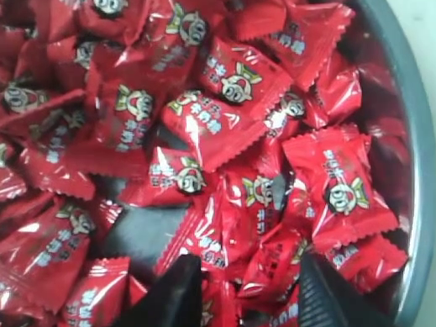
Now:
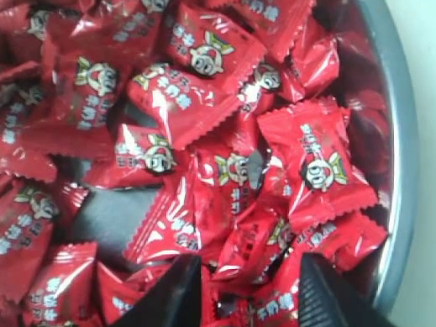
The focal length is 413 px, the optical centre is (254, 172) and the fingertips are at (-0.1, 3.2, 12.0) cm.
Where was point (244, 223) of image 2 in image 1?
[269, 243]
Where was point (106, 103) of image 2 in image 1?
[143, 127]
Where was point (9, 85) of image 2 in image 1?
[57, 110]
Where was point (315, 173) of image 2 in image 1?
[338, 197]
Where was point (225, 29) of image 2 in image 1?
[255, 60]
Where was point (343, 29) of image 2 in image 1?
[365, 62]
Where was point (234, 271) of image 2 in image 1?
[259, 289]
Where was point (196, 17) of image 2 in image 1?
[229, 49]
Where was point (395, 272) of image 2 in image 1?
[415, 293]
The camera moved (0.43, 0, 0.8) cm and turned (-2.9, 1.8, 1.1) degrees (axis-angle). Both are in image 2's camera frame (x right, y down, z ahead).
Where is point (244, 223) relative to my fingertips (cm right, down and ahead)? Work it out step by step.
Same point in image 1: (269, 243)
Lens distortion: small
Corrected for the turn = (269, 243) rotated by (2.9, -1.8, -1.1) degrees = (257, 221)
Disparity in x = 257 − 244 = 13 px
Pixels from centre = 257 − 254 = 3 px
Depth = (focal length × move right − pixels from centre × move ahead) ÷ disparity = (413 × 0.43 − 3 × 0.8) ÷ 13 = (177.59 − 2.4) ÷ 13 = 175.19 ÷ 13 = 13.5 cm
Right of the camera = (x − centre x) × depth ÷ focal length = (244 − 254) × 13.5 ÷ 413 = -0.3 cm
Down from the camera = (y − centre y) × depth ÷ focal length = (223 − 172) × 13.5 ÷ 413 = 1.7 cm
Offset = (right, down, depth) − fingertips = (-0.3, 1.7, 13.5) − (-0.1, 3.2, 12.0) = (-0.2, -1.5, 1.5) cm
Would closing now pinch that exact spot? no
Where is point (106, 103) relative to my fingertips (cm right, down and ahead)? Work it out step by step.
Same point in image 1: (143, 127)
Lens distortion: small
Corrected for the turn = (143, 127) rotated by (2.9, -1.8, -1.1) degrees = (127, 108)
Disparity in x = 127 − 106 = 21 px
Pixels from centre = 127 − 254 = -127 px
Depth = (focal length × move right − pixels from centre × move ahead) ÷ disparity = (413 × 0.43 − (-127) × 0.8) ÷ 21 = (177.59 − (-101.6)) ÷ 21 = 279.19 ÷ 21 = 13.3 cm
Right of the camera = (x − centre x) × depth ÷ focal length = (106 − 254) × 13.3 ÷ 413 = -4.8 cm
Down from the camera = (y − centre y) × depth ÷ focal length = (103 − 172) × 13.3 ÷ 413 = -2.2 cm
Offset = (right, down, depth) − fingertips = (-4.8, -2.2, 13.3) − (-0.1, 3.2, 12.0) = (-4.7, -5.4, 1.3) cm
Would closing now pinch that exact spot? no
